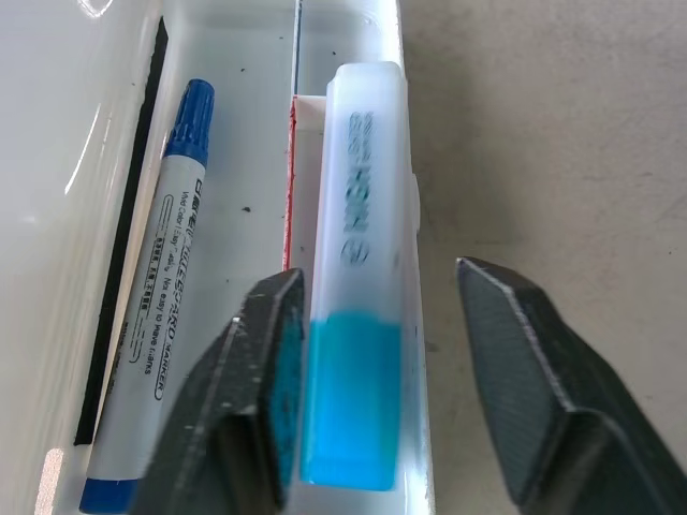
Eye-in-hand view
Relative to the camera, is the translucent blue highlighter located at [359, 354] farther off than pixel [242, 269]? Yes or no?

no

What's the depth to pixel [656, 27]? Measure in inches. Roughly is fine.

7 inches

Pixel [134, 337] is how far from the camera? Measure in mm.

112 millimeters

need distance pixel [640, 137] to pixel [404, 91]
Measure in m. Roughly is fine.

0.10 meters

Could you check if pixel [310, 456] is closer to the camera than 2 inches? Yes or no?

no

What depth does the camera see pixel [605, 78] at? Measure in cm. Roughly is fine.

16 centimeters

